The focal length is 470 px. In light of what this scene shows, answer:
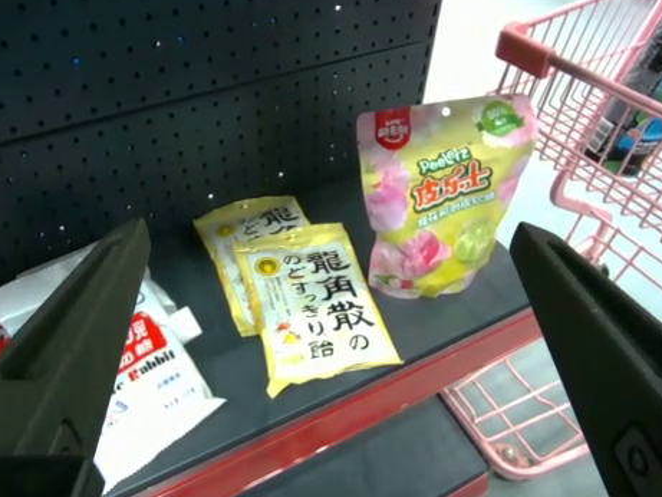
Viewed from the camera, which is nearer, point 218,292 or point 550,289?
point 550,289

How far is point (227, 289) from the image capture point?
50.5 centimetres

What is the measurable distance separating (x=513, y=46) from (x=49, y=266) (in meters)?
0.521

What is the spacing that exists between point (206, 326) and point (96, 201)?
18.9 cm

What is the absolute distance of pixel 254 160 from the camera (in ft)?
1.892

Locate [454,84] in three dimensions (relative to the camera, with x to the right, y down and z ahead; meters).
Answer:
(0.553, -0.740, 2.180)

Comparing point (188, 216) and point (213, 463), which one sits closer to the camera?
point (213, 463)

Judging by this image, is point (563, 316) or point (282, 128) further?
point (282, 128)

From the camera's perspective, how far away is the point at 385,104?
2.041 feet

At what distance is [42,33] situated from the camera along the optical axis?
0.393 meters

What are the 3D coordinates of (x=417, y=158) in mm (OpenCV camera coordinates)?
(78, -81, 438)

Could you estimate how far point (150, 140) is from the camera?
0.497 metres

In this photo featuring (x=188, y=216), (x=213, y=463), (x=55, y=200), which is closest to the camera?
(x=213, y=463)

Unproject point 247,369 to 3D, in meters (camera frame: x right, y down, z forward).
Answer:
(-0.081, 0.118, 0.448)

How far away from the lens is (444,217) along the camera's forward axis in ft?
1.556

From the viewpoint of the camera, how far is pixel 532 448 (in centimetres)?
85.3

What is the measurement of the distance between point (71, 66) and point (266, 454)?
0.397 meters

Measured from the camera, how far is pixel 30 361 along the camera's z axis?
0.079 m

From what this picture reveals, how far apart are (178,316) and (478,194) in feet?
1.039

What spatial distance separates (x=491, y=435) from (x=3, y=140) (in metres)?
0.853

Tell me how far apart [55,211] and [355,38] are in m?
0.387

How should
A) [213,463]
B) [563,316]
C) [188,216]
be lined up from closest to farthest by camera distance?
[563,316] < [213,463] < [188,216]

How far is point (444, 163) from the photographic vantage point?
1.455 ft
